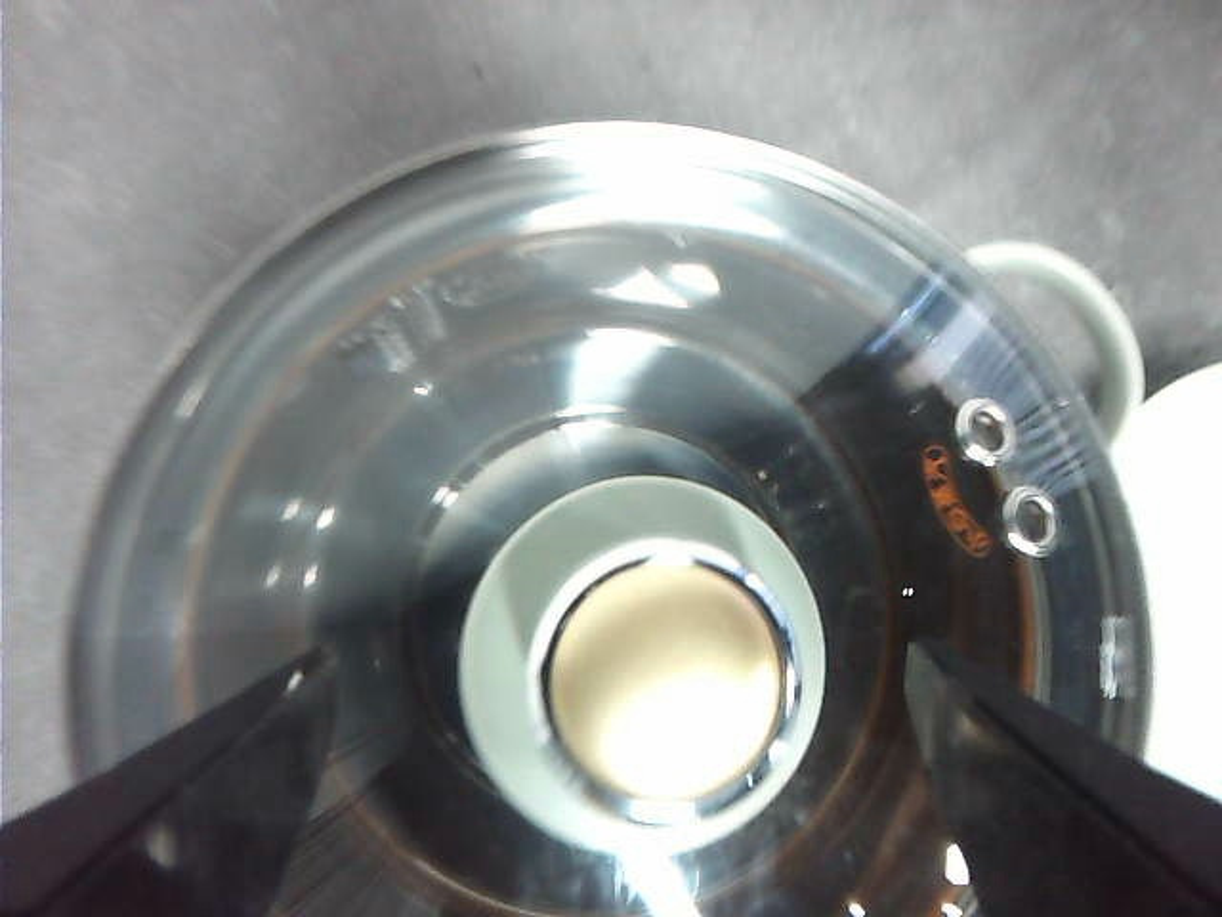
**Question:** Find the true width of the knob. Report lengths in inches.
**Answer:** about 1.6 inches

